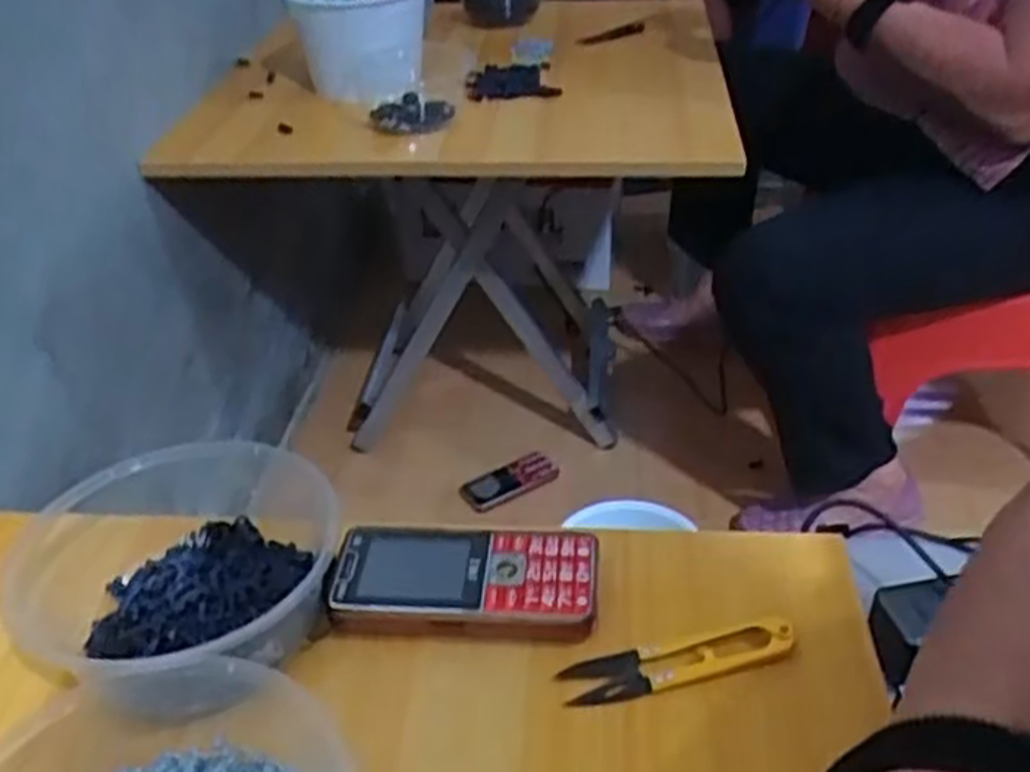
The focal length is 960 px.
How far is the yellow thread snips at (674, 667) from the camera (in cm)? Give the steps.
Opposite edges: (556, 679), (788, 622)
Physical size across the line of sight ≈ 10.7 cm
Size in pixels = √((788 − 556)² + (679 − 622)²) = 239 px
Distance from the camera = focal length × physical size / size in pixels = 960 × 10.7 / 239 = 43.0 cm
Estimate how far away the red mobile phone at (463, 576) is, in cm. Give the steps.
Opposite edges: (330, 581), (597, 588)
Physical size across the line of sight ≈ 12.9 cm
Size in pixels = √((597 − 330)² + (588 − 581)²) = 267 px
Distance from the camera = focal length × physical size / size in pixels = 960 × 12.9 / 267 = 46.4 cm
